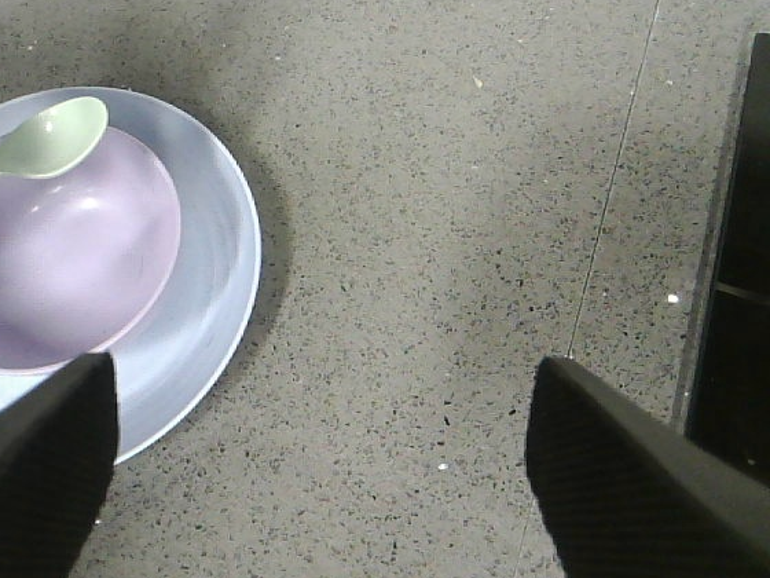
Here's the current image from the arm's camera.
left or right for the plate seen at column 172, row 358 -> left
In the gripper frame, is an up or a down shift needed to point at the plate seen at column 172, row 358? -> down
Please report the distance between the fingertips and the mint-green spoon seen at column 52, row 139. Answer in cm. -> 24.6 centimeters
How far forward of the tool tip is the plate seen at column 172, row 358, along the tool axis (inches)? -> 8.6 inches
